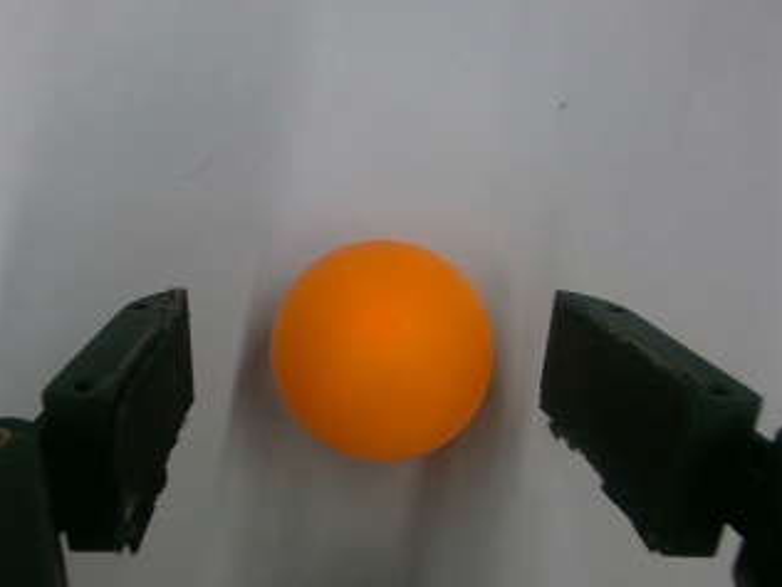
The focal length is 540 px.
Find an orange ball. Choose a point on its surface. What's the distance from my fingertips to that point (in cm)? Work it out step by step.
Where the fingertips would meet: at (367, 325), depth: about 11.4 cm
Orange ball: at (382, 338), depth: about 8.7 cm
Forward = object depth - fingertip depth = 8.7 - 11.4 = -2.7 cm
Right of the fingertips: about 0.0 cm
Down from the fingertips: about 0.0 cm
Total distance = sqrt(forward^2 + right^2 + down^2) = sqrt((-2.7)^2 + 0.0^2 + 0.0^2) = 2.7 cm
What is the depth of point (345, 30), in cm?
13.8
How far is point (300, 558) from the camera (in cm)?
12.2
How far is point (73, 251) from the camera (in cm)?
14.0
